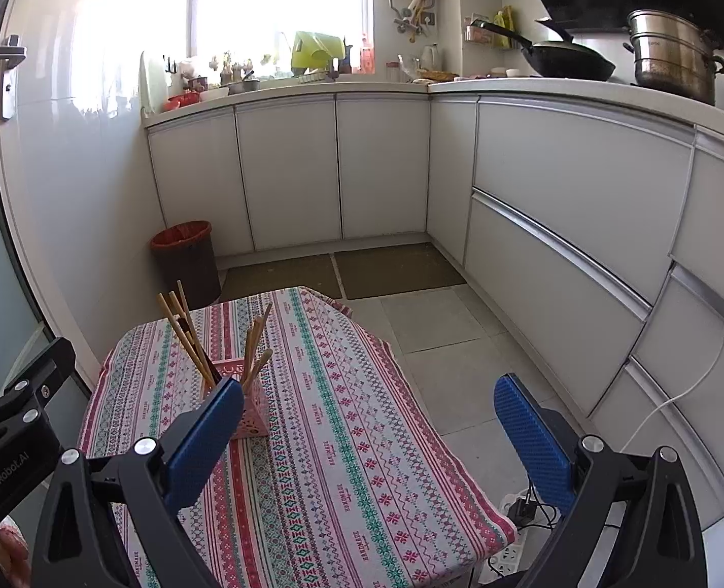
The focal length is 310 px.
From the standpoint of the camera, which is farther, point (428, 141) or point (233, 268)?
point (233, 268)

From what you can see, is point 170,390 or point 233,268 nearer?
point 170,390

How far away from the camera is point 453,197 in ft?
3.709

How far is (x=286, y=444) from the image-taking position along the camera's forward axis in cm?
40.5

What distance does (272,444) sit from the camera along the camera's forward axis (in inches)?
15.88

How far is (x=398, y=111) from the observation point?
3.709ft

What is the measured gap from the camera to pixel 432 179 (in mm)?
1282

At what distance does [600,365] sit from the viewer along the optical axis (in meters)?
0.521

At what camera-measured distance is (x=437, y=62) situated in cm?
134.4

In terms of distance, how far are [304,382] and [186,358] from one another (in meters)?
0.259

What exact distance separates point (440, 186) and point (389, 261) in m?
0.398

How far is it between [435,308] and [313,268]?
1.859 feet

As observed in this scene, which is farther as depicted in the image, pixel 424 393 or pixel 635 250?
pixel 424 393

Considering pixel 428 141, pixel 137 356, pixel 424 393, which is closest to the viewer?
pixel 137 356

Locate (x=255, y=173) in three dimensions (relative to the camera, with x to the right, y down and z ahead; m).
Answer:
(-0.438, -0.491, 1.163)

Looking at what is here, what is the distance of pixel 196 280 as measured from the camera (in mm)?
1088

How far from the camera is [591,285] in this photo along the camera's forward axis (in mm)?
536

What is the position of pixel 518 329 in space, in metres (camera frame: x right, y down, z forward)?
(0.463, 0.106, 0.840)

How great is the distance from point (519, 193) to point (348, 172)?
0.740m

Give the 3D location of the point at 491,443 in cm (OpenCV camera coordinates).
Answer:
(30.6, 35.6, 63.8)

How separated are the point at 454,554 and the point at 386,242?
4.401 feet

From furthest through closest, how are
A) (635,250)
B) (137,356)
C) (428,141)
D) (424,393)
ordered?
1. (428,141)
2. (424,393)
3. (137,356)
4. (635,250)

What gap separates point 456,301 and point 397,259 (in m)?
0.383
